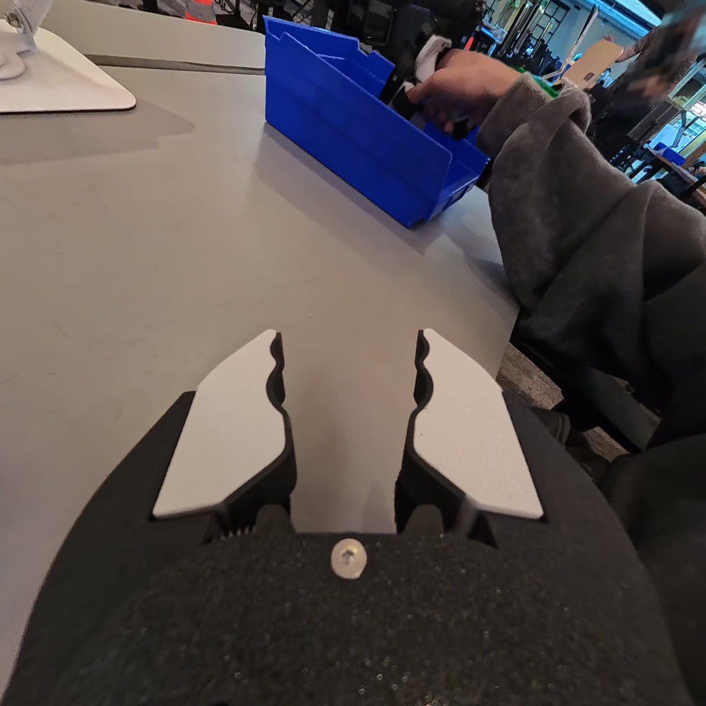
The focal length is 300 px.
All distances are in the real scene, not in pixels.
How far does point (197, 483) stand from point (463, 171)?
22.94 inches

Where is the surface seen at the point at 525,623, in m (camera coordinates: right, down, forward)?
(0.025, 0.039, 0.042)

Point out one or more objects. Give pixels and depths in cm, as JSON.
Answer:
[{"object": "grey table", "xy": [153, 248], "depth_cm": 23.5}]

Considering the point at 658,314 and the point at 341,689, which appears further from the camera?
the point at 658,314

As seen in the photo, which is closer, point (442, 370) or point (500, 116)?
point (442, 370)

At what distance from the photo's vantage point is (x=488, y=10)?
4082 millimetres

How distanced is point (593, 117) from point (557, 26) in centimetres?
310.8

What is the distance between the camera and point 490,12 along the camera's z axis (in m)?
4.139

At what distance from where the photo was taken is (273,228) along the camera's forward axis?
0.993 feet

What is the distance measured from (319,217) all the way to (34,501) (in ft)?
1.064

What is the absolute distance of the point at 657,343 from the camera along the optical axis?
0.305 metres

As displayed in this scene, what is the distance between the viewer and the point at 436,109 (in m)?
0.403

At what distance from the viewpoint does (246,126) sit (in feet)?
1.307

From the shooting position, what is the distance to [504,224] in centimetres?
36.9

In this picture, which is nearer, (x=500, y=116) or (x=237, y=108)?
(x=500, y=116)

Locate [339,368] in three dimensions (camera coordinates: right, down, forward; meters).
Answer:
(-0.011, 0.013, 0.237)

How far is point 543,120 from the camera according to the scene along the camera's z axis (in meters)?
0.314
